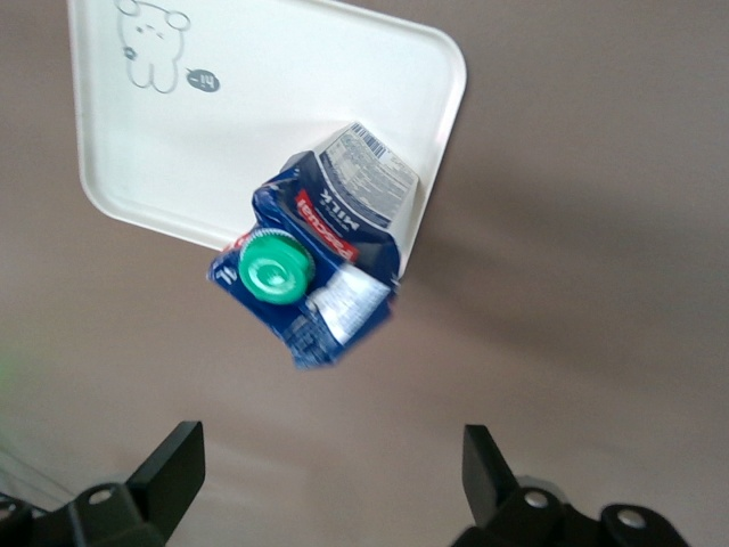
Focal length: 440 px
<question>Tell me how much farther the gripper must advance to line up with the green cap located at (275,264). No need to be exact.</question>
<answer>The green cap located at (275,264): 0.03 metres.</answer>
